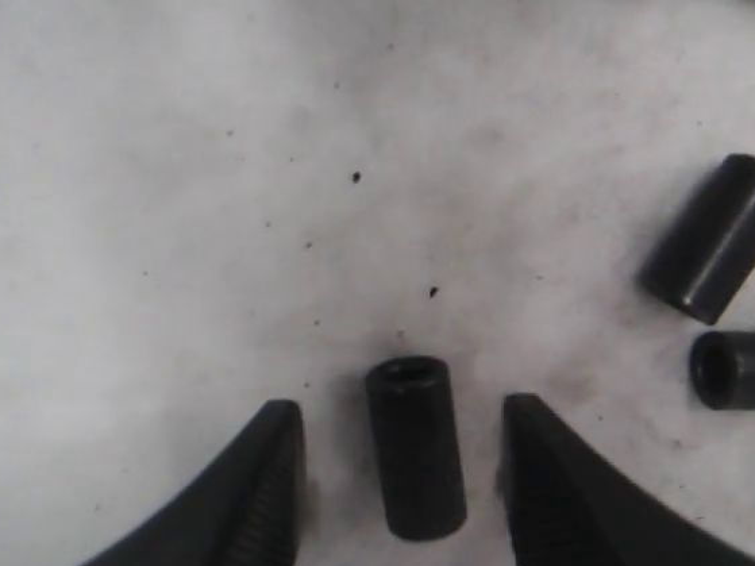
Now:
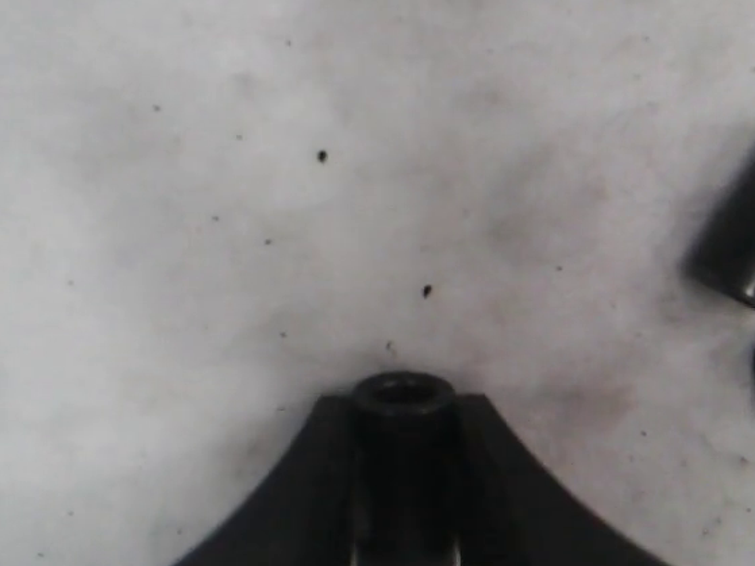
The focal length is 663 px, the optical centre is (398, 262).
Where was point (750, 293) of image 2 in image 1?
[687, 302]
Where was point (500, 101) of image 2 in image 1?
[500, 140]
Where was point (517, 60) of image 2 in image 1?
[515, 108]
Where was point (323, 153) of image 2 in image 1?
[357, 175]
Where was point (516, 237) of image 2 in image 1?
[507, 250]
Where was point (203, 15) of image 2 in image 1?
[268, 58]
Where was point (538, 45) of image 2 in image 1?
[532, 97]
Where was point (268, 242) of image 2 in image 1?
[308, 246]
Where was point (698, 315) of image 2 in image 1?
[648, 320]
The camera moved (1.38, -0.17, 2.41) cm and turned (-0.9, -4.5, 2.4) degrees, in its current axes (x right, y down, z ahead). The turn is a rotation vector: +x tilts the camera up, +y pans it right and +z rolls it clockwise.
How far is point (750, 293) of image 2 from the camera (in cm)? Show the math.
In image 1: (687, 302)
Lens distortion: small
Without the rotation = (687, 302) rotated by (0.9, 4.5, -2.4) degrees = (752, 279)
Disparity in y = 279 - 293 = -14 px
Pixels from centre = 279 - 262 = 17 px
Depth = (focal length * move down - pixels from centre * move ahead) / disparity = (663 * (-0.17) - 17 * 2.41) / (-14) = (-112.71 - 40.97) / (-14) = -153.68 / (-14) = 11.0 cm
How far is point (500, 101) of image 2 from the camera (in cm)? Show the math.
In image 1: (500, 140)
Lens distortion: small
Without the rotation = (500, 140) rotated by (0.9, 4.5, -2.4) degrees = (549, 122)
Disparity in x = 549 - 500 = 49 px
Pixels from centre = 549 - 398 = 151 px
Depth = (focal length * move right - pixels from centre * move ahead) / disparity = (663 * 1.38 - 151 * 2.41) / 49 = (914.94 - 363.91) / 49 = 551.03 / 49 = 11.2 cm
